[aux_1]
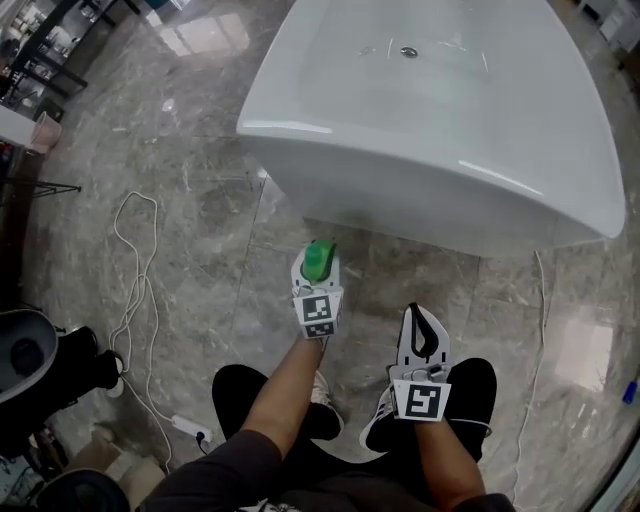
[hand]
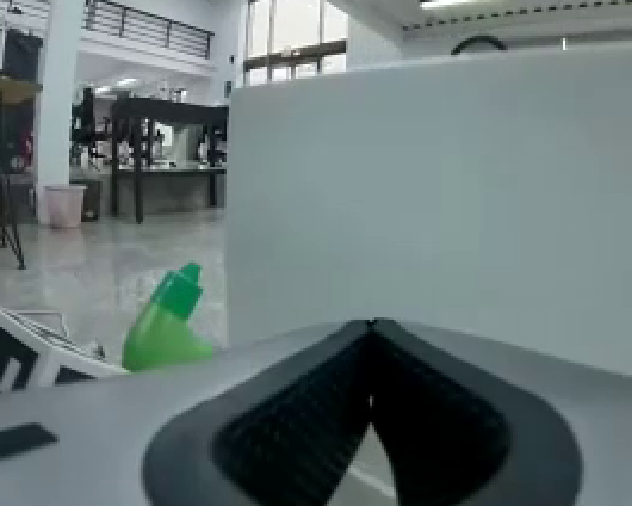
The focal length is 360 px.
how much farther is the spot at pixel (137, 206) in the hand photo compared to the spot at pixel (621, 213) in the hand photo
235.6cm
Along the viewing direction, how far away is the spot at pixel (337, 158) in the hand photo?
33.8cm
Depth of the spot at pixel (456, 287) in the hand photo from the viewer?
29.3cm
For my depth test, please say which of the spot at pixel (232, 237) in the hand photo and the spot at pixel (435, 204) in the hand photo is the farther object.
the spot at pixel (232, 237) in the hand photo
